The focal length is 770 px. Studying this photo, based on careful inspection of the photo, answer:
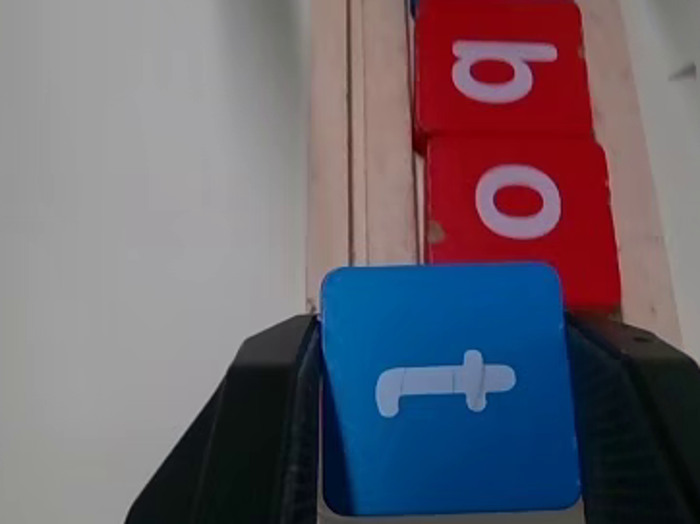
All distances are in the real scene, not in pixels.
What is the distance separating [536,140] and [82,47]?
0.090m

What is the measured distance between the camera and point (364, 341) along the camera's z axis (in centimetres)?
9.3

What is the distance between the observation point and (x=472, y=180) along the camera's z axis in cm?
12.4

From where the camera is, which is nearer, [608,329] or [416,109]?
[608,329]

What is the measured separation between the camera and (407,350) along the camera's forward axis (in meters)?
0.093

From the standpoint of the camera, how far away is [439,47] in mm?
133

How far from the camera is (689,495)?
0.063 metres

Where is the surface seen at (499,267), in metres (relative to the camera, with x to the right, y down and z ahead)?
(0.019, 0.001, 0.097)

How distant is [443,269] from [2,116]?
9.7 centimetres

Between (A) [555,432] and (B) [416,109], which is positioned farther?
(B) [416,109]

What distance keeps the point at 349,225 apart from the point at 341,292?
0.113 feet

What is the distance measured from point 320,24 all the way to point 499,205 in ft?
0.164

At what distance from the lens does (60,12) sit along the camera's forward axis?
6.10 inches

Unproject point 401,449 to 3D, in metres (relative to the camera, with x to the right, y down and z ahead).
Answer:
(0.006, 0.022, 0.089)

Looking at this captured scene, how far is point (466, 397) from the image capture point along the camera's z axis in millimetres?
91

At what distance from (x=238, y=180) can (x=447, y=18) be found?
0.156 feet

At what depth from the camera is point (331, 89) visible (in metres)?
0.138

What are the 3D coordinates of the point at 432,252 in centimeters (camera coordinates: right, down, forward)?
(1.3, -0.1, 12.0)

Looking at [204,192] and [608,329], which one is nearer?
[608,329]

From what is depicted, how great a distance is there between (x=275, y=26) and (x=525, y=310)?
0.088 meters

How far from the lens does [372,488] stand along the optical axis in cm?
8.8
